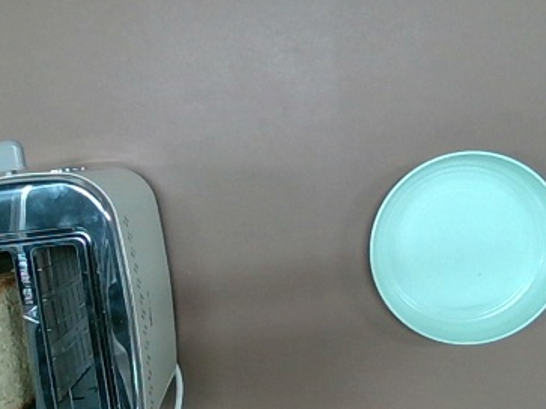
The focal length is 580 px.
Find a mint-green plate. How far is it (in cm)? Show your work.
Position in the image: (470, 233)
Endpoints: (470, 152), (470, 343)
Span in pixels = 343 − 152 = 191 px
Physical span ≈ 19.8 cm
Depth = focal length × physical span / span in pixels = 580 × 19.8 / 191 = 60.1 cm
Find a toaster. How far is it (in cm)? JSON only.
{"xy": [78, 236], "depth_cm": 44.4}
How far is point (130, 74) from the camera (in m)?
0.610
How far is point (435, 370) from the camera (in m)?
0.624
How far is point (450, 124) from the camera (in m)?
0.595
